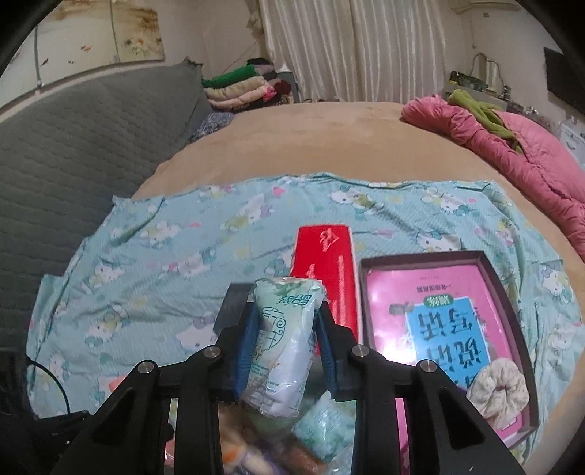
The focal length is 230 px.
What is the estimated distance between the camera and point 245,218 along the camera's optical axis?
0.465m

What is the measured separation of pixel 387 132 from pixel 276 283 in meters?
0.911

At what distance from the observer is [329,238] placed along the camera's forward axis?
10.62 inches

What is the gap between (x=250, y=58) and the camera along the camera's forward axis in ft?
6.080

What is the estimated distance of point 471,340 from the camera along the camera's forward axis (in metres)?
0.205

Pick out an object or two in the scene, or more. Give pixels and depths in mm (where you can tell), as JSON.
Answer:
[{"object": "red box", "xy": [325, 270], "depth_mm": 233}, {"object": "open tray", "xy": [497, 323]}, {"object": "cartoon sheet", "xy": [154, 256], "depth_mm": 420}, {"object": "cream scrunchie", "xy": [499, 393]}, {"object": "pale green tissue pack", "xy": [283, 340], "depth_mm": 107}]

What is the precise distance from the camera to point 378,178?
1.674 feet

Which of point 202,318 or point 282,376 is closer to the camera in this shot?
point 282,376

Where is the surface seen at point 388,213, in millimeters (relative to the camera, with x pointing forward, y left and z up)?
(405, -194, 72)

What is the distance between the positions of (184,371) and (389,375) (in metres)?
0.071

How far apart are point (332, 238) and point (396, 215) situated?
8.21 inches

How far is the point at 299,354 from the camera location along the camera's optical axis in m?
0.104

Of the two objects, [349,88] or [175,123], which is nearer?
[175,123]

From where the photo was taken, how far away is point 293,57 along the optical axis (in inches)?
72.92

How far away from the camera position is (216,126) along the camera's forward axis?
1152 millimetres

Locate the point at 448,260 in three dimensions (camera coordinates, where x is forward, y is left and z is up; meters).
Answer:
(0.288, -0.248, -0.016)

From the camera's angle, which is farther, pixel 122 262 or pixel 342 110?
pixel 342 110

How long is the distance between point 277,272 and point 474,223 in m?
0.419
